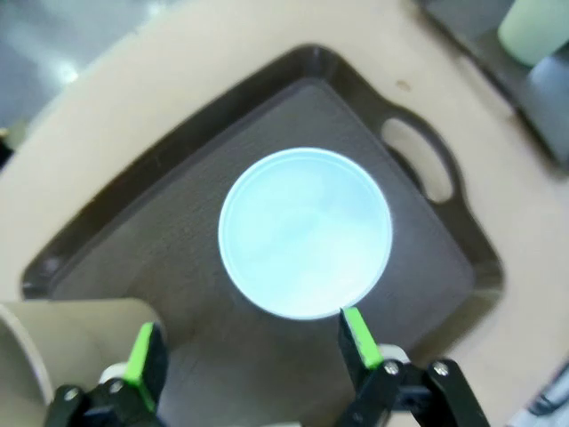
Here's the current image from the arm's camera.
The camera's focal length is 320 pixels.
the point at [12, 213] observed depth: 28.7cm
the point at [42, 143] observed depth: 29.6cm
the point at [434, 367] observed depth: 9.8cm
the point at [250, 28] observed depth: 29.5cm
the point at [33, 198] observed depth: 28.7cm
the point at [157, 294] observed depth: 26.2cm
